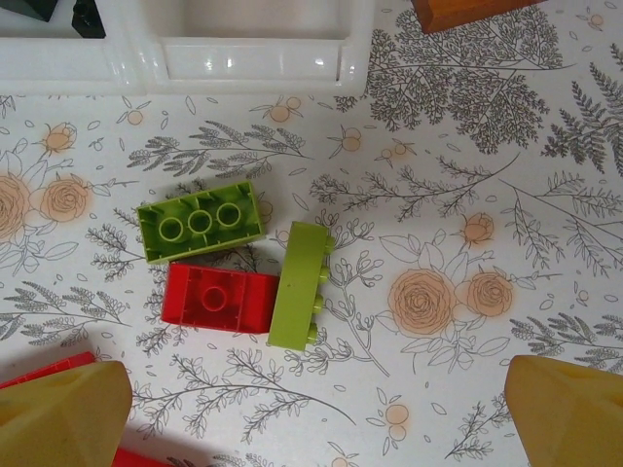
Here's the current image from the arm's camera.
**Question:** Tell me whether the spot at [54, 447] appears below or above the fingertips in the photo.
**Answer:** below

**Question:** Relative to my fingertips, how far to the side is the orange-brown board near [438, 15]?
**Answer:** 0.075m to the right

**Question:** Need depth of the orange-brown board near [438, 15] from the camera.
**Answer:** ~0.227m

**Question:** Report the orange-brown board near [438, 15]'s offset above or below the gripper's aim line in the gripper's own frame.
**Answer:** 0.095m up

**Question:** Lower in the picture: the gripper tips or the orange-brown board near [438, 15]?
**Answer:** the gripper tips

